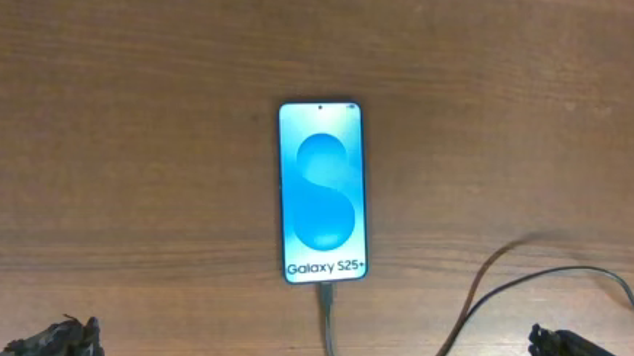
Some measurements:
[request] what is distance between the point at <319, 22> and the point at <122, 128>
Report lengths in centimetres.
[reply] ~19.2 centimetres
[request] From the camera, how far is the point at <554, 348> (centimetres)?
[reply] ~8.7 centimetres
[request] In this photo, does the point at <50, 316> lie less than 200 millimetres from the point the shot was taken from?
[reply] no
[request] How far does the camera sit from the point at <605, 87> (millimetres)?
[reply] ~474 millimetres
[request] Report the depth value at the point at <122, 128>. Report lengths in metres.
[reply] ~0.394 metres
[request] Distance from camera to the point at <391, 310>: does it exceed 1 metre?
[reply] no
